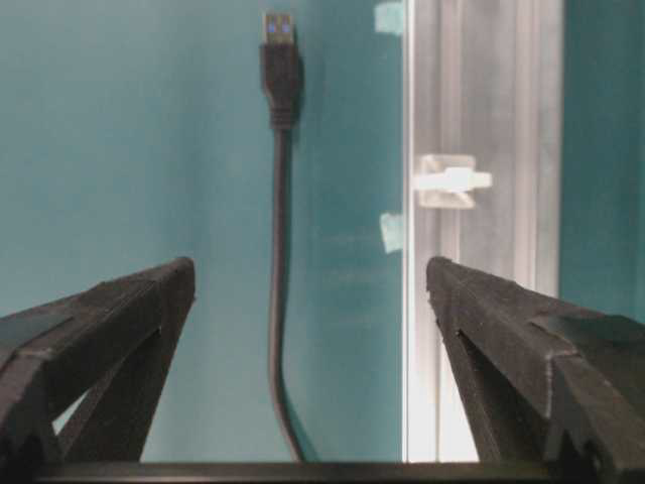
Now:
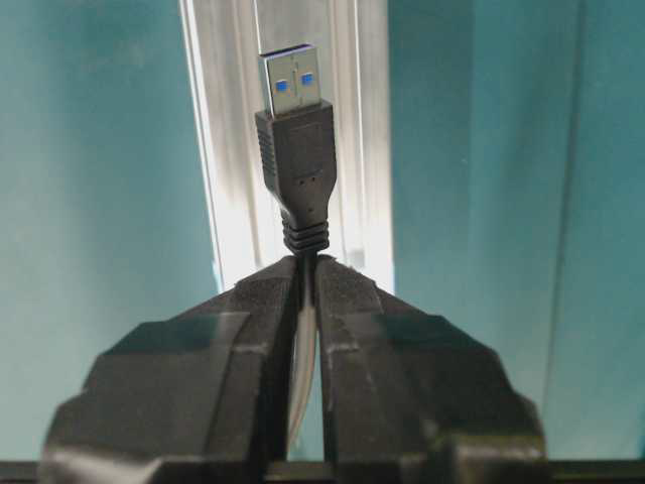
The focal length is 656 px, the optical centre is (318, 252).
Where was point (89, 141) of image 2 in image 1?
[322, 380]
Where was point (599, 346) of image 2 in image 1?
out of view
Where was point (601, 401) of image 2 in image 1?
out of view
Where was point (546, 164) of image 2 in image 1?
out of view
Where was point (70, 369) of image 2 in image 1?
out of view
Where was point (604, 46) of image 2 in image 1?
out of view
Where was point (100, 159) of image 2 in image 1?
[328, 394]
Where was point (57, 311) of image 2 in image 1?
out of view
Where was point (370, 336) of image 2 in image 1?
on the gripper
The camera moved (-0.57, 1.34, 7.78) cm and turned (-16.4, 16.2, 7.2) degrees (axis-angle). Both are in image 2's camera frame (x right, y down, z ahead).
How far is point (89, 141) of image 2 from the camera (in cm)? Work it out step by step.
Match in image 1: (322, 380)
Lens distortion: small
Corrected for the turn = (322, 380) rotated by (16.4, -16.2, -7.2) degrees = (137, 201)
Shift in y = 201 - 141 = 60 px
Pixels from centre = 201 - 252 = -51 px
Depth = (focal length * move down - pixels from centre * move ahead) / shift = (656 * 1.34 - (-51) * 7.78) / 60 = (879.04 - (-396.78)) / 60 = 1275.82 / 60 = 21.3 cm
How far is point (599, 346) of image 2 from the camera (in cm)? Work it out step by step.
Match in image 1: out of view, so can't triangulate
Depth: about 31.0 cm
